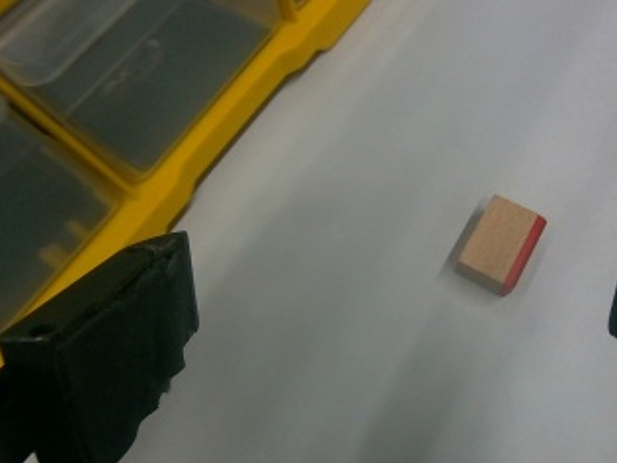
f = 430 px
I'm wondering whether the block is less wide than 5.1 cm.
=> yes
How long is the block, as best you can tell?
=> It's about 3.7 cm long.
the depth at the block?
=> The depth is 17.3 cm.
